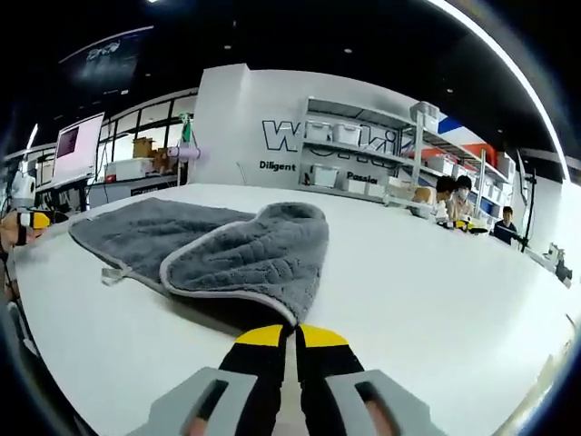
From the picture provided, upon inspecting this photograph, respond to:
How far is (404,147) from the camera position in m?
2.362

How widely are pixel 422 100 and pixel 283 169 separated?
2.683 meters

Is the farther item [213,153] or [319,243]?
[213,153]

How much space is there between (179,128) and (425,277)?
161.50 inches

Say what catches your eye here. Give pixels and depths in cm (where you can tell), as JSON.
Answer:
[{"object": "monitor", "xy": [76, 144]}, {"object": "towel", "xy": [236, 245], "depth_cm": 22.6}]

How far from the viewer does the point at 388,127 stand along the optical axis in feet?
7.529

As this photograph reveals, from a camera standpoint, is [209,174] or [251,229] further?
[209,174]

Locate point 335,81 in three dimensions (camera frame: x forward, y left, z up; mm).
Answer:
(2144, -655, 2308)

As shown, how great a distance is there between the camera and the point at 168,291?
0.474ft

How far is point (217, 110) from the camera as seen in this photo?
7.169ft

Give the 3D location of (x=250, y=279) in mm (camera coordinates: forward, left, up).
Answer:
(156, 35, -38)

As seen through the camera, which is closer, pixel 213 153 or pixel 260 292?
pixel 260 292

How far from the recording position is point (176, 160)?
7.435 ft

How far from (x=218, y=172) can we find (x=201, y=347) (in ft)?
9.176

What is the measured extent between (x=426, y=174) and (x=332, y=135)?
64.74 inches

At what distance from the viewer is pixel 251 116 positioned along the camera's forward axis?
2.365 metres

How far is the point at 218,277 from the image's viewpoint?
154 mm

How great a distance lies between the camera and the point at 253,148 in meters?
2.535
